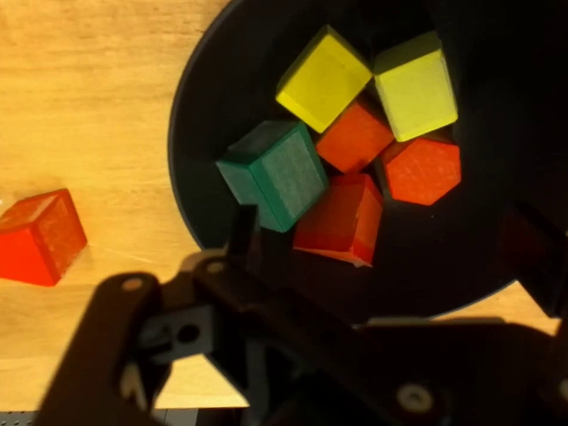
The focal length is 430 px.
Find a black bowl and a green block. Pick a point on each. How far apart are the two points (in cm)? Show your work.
Black bowl: pixel (537, 119), depth ≈ 19.2 cm
Green block: pixel (286, 174), depth ≈ 19.8 cm
Offset across the image ≈ 11.4 cm
Depth offset = 19.8 - 19.2 = 0.6 cm
Total distance = √(offset across the image² + depth offset²) = √(11.4² + 0.6²) = 11.4 cm
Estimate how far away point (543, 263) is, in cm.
12.7
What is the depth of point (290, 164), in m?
0.199
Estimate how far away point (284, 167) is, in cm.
19.6
